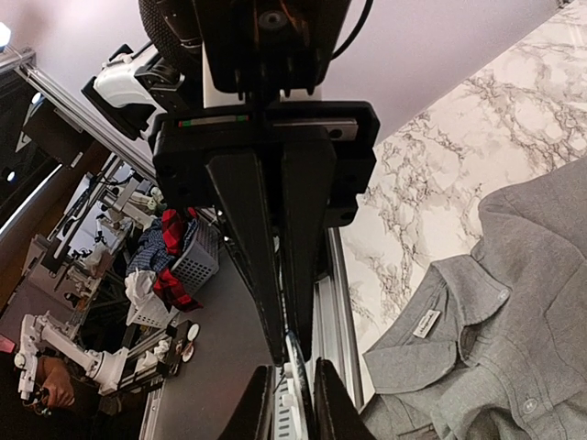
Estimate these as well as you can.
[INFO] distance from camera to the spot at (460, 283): 0.269 metres
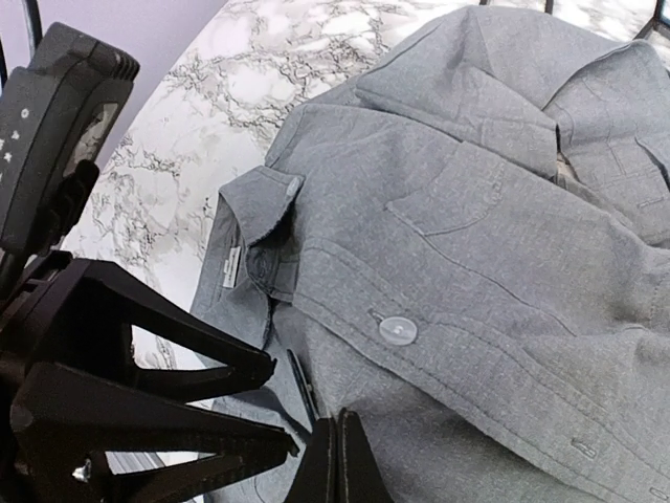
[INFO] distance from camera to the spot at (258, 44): 0.383 metres
